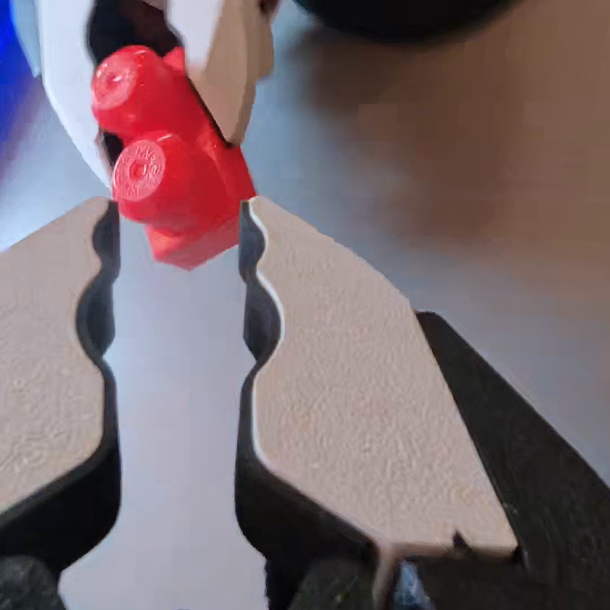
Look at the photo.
(1) Say how much deeper the spot at pixel <122, 234> sits than the spot at pixel <143, 62>.
Solution: 13.1 centimeters
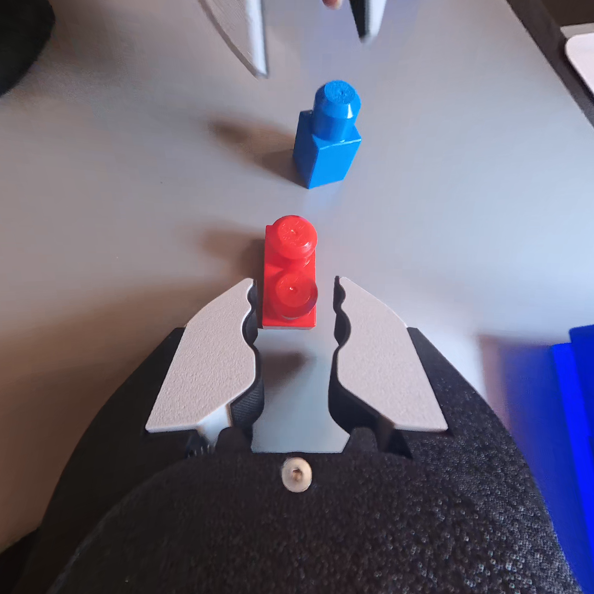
(2) Say how much deeper the spot at pixel <415, 167> sits than the spot at pixel <252, 317>.
Solution: 10.5 centimeters
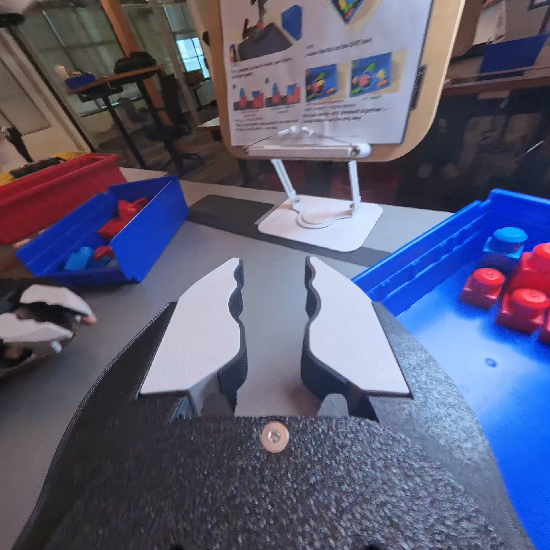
(3) Say how much deeper the spot at pixel <507, 78> sits than the spot at pixel <181, 361>.
Solution: 90.1 centimeters
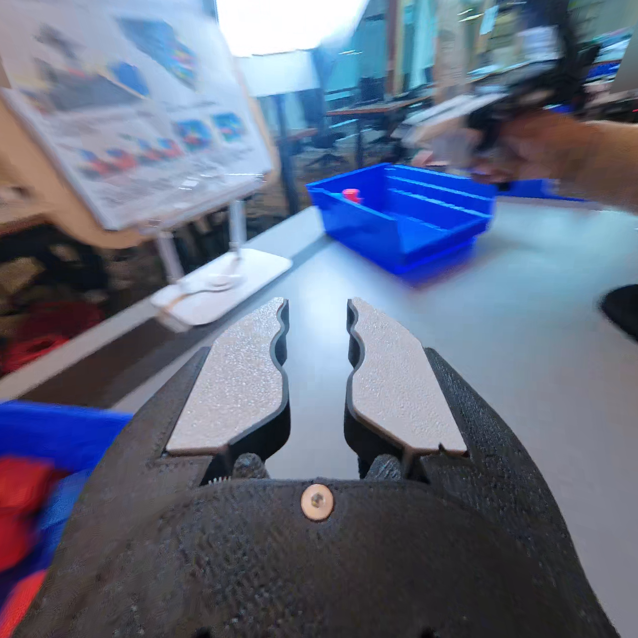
(4) Say how much deeper the spot at pixel <23, 120> sits than the spot at pixel <148, 557>.
Solution: 21.5 centimeters
